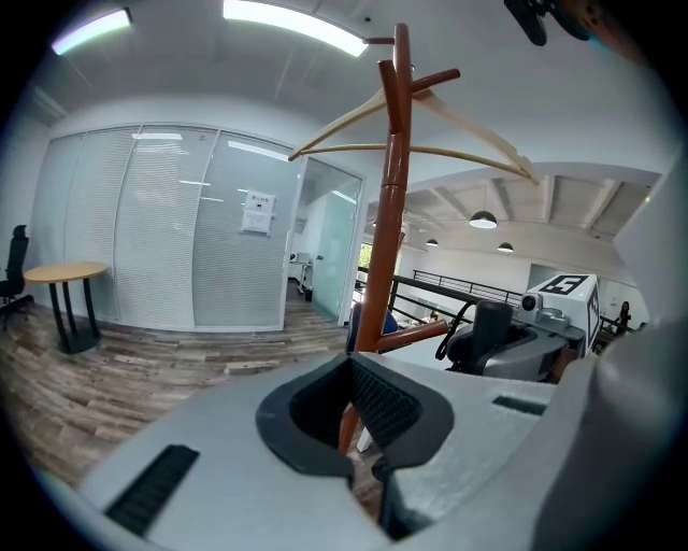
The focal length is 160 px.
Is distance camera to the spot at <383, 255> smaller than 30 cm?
yes
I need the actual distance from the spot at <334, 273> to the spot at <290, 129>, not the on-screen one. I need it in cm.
222.9
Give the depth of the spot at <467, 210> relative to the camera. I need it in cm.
460.3
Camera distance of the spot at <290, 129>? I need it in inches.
64.1
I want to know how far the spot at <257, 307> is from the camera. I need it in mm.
1882
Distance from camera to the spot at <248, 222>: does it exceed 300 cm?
no
